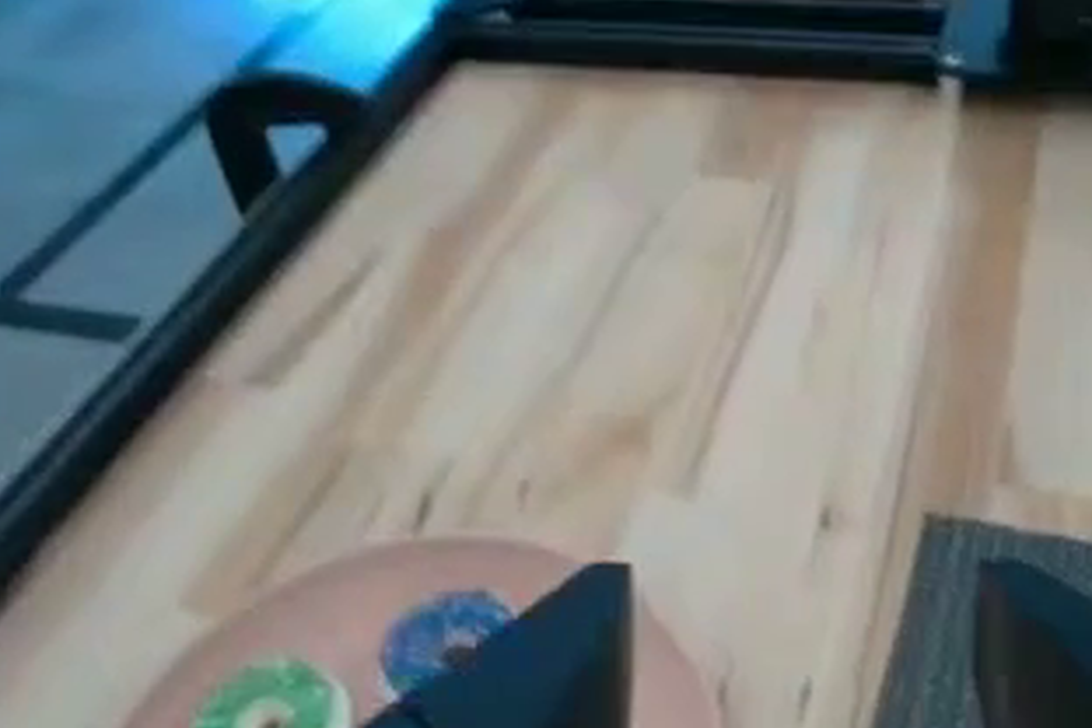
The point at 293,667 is 2.2 cm above the tabletop.
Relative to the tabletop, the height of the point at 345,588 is 1.9 cm.
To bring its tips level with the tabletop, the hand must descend 23.3 cm.
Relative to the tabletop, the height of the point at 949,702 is 0.0 cm.
